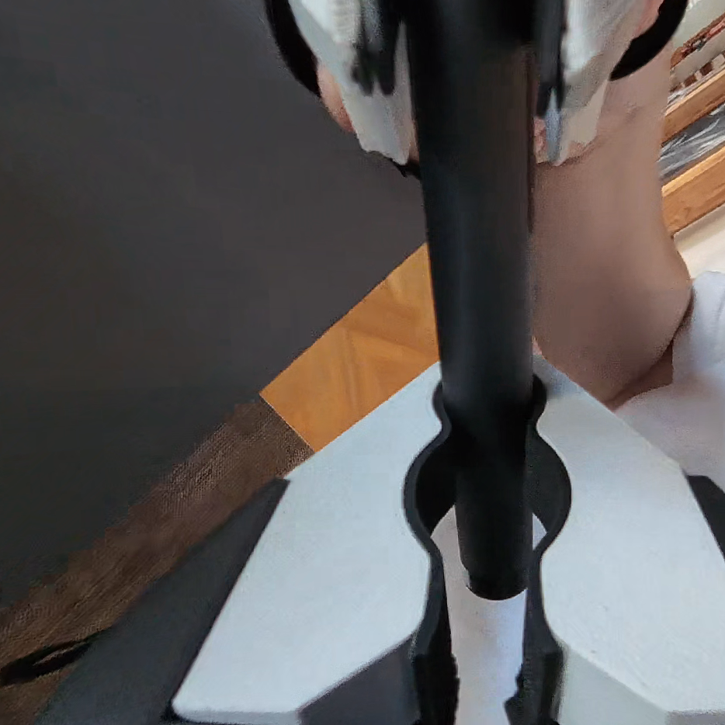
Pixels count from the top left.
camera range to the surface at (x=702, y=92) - 162 inches.
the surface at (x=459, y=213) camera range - 4 inches.
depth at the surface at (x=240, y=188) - 7 inches.
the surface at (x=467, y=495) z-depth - 5 inches.
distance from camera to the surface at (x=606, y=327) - 10 inches.
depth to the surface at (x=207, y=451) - 59 inches.
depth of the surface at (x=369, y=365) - 80 inches.
